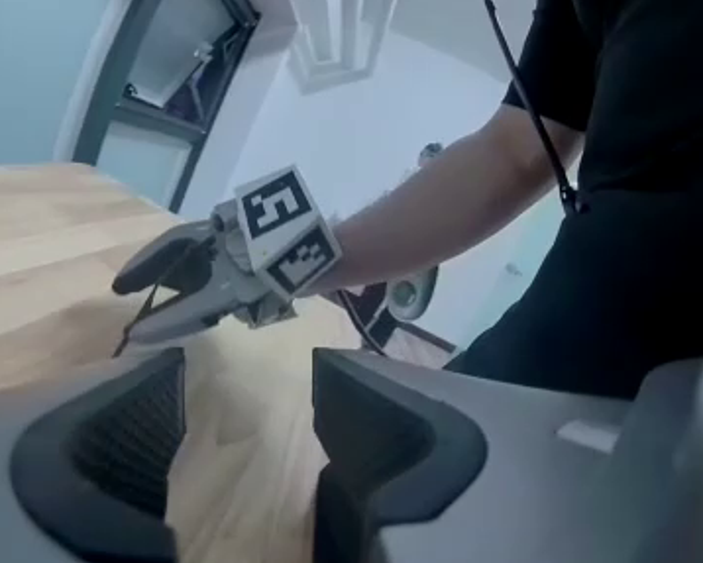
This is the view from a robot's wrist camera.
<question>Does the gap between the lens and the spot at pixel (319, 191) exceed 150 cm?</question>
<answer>Yes.</answer>
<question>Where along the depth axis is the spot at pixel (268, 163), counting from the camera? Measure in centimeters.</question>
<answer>240.3 cm.</answer>
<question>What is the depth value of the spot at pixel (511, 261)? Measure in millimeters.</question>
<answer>3181 mm or so.</answer>
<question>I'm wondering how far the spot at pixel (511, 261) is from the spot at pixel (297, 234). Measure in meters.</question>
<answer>Around 3.438 m, point to point.</answer>
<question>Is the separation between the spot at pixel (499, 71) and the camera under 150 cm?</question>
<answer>No.</answer>
